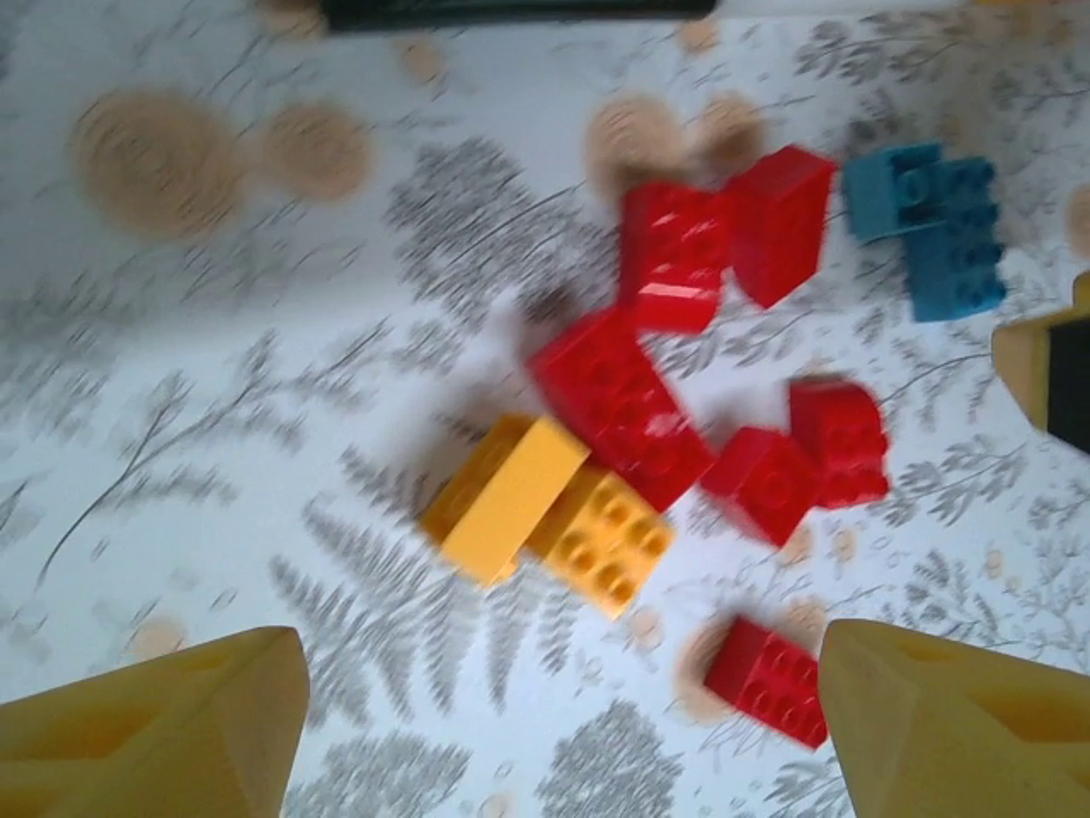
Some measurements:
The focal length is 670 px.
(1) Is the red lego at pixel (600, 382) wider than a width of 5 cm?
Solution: Nope.
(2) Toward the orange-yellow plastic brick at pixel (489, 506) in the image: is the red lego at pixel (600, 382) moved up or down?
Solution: down
